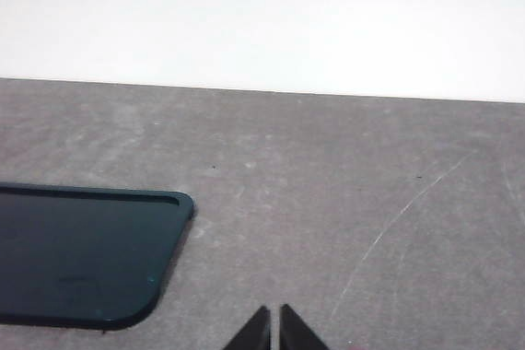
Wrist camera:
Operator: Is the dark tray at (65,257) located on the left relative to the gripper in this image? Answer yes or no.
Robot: Yes.
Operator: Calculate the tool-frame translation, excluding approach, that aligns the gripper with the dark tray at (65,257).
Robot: Move the gripper 15.8cm to the left and 6.9cm down.
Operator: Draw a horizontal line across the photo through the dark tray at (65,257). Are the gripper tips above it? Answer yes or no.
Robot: No.
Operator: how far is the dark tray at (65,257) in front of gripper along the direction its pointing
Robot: Looks like 18.2cm.
